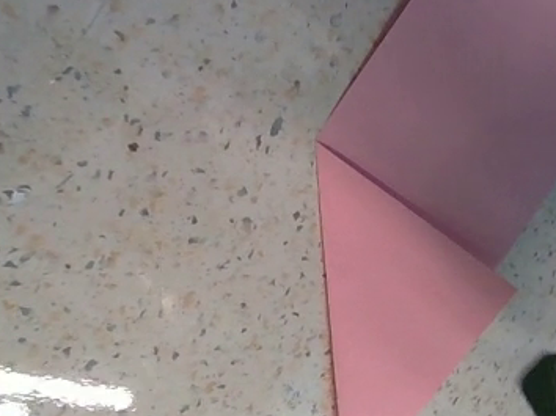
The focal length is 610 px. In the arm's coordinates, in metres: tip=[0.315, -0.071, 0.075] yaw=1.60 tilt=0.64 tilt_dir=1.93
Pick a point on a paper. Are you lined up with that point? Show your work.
Paper: at (478, 98)
Spot straight below the gripper: (106, 203)
Error right in the image: about 0.134 m
Error up in the image: about 0.007 m
Image right, in the arm's axes = (cos(yaw), sin(yaw)) = (cos(1.60), sin(1.60)) = (-0.029, 1.000)
Image up, in the arm's axes = (-sin(yaw), cos(yaw)) = (-1.000, -0.029)
Move = error right * image right + error up * image up = 0.134 * (-0.029, 1.000) + 0.007 * (-1.000, -0.029) = (-0.011, 0.134) m
Target = tip + move = (0.315, -0.071) + (-0.011, 0.134) = (0.304, 0.063) m
Distance to move = sqrt((-0.011)^2 + 0.134^2) = 0.134 m
Lined up (within 0.02 m)? 0.134 >= 0.02, so no
